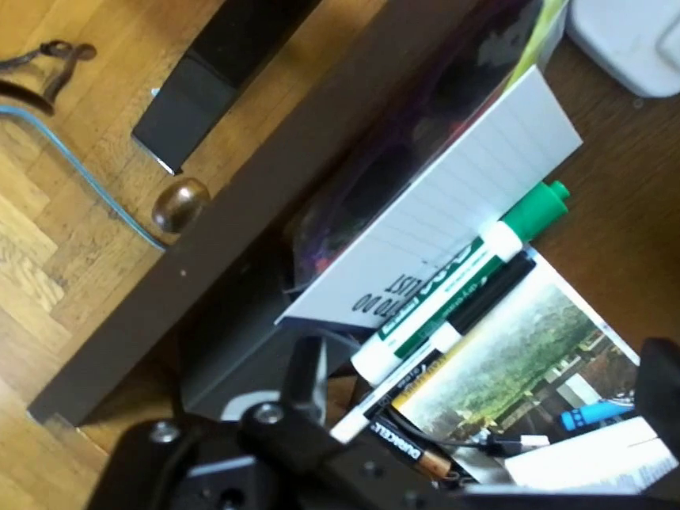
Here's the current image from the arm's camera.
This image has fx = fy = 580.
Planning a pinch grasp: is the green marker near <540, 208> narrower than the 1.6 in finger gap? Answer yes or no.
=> yes
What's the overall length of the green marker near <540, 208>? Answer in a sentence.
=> It comes to about 4.7 in.
